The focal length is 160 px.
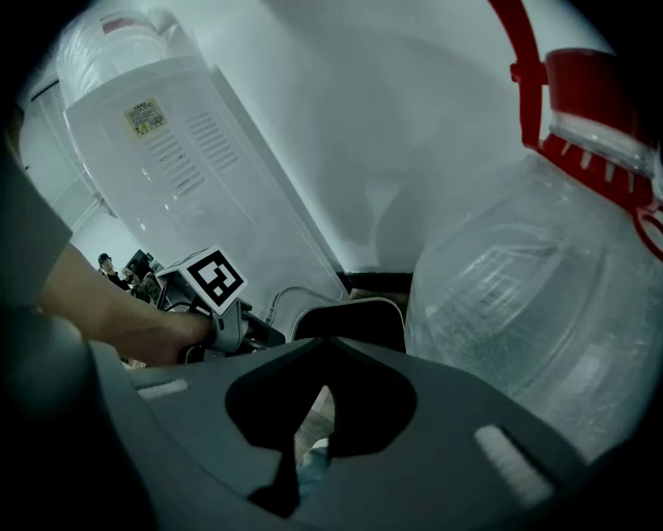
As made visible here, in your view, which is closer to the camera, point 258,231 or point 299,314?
point 258,231

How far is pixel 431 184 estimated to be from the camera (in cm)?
22.1

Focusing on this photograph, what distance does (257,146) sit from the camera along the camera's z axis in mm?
252

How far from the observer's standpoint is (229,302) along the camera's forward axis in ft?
0.491

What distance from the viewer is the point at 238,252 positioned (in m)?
0.258

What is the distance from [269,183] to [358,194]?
183 mm

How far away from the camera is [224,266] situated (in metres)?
0.163

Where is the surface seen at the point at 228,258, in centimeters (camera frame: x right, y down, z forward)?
(-12.7, -0.5, 17.2)

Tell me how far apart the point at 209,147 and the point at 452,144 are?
380 mm

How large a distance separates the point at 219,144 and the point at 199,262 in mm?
219

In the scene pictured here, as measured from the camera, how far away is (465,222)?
9.39 inches

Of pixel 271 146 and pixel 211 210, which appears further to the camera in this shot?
pixel 271 146

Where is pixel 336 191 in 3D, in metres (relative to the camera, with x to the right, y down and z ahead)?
(0.009, -0.149, 0.309)

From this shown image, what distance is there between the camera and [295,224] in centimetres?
35.2

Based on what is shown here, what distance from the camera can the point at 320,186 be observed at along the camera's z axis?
31.3cm

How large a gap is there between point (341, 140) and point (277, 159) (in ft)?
0.495

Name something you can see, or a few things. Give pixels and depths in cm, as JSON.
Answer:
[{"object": "container", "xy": [351, 323], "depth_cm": 33.3}]

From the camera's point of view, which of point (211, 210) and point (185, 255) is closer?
point (185, 255)
